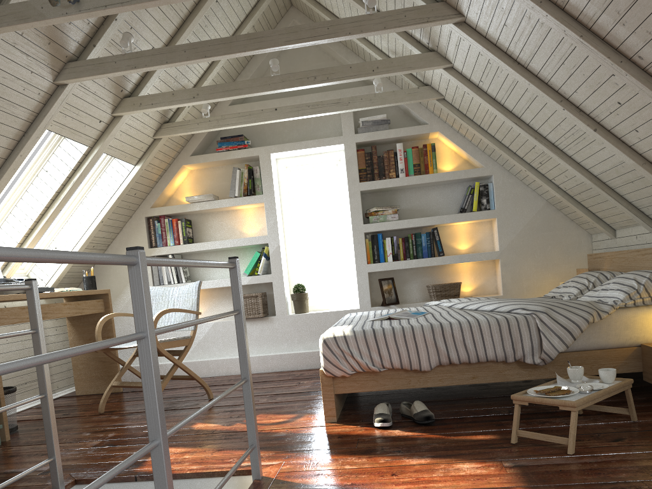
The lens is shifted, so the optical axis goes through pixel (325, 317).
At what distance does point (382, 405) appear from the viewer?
106 inches

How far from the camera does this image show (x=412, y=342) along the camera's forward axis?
2657mm

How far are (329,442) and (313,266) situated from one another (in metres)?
2.69

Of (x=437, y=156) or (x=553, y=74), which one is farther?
(x=437, y=156)

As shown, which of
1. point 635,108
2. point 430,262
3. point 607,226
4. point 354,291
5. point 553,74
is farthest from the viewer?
point 354,291

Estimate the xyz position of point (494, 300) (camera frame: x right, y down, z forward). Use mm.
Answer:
(924, -94, 3074)

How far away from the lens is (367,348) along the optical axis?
269 cm

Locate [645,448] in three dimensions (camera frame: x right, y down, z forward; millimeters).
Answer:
(1134, 465, 1984)

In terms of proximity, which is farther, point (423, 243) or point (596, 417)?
point (423, 243)

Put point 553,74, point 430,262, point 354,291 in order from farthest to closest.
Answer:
point 354,291 > point 430,262 > point 553,74

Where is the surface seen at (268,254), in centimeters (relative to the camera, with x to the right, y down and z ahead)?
(-48, -53, 468)

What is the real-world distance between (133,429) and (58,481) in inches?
35.2

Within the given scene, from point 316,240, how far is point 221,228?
83cm

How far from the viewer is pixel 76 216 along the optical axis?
4282 mm

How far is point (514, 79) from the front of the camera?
2.87m

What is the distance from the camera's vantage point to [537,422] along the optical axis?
243 centimetres

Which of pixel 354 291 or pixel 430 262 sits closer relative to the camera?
pixel 430 262

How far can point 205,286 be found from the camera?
15.4 ft

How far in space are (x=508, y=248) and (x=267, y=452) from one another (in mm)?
2820

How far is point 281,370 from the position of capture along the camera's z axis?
15.1ft

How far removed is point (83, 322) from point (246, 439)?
234cm

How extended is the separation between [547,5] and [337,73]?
148cm

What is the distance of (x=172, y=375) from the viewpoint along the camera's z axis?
3461 mm
